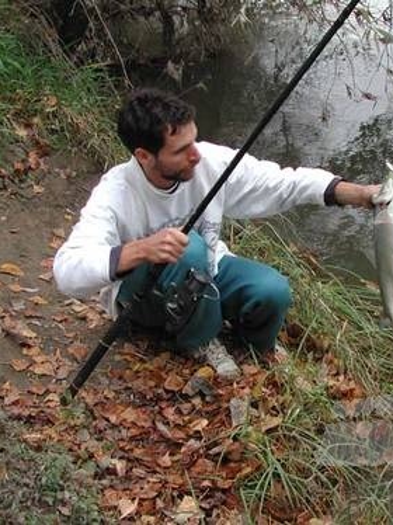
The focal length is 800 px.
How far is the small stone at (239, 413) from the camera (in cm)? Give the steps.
Opposite edges: (238, 397), (238, 426)
Physical span: about 14.1 cm
Apparent span = 426 - 397 = 29 px
Distance = focal length * physical span / apparent span = 800 * 14.1 / 29 = 389.0 cm
